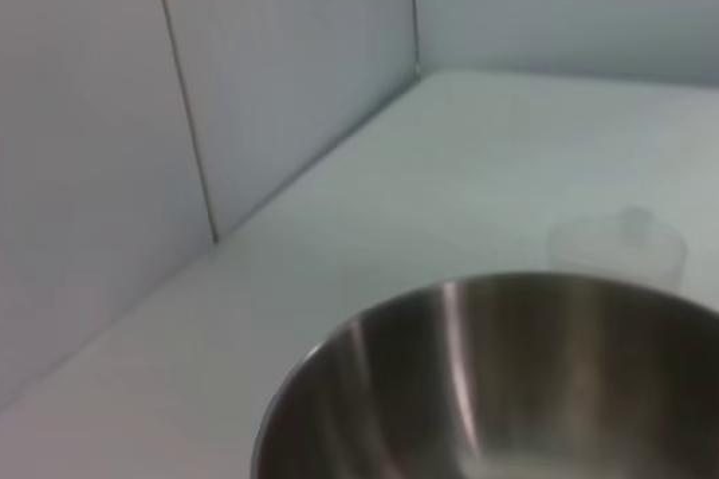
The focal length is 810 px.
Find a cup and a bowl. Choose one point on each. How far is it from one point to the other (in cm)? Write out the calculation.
Cup: at (617, 248), depth: about 54.5 cm
Bowl: at (527, 404), depth: about 39.8 cm
Offset in the image plane: about 11.1 cm
Depth offset = 54.5 - 39.8 = 14.7 cm
Straight-line distance = sqrt(offset in the image plane^2 + depth offset^2) = sqrt(11.1^2 + 14.7^2) = 18.4 cm
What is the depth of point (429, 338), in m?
0.387
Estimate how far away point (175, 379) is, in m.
0.476
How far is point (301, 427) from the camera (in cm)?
33.7
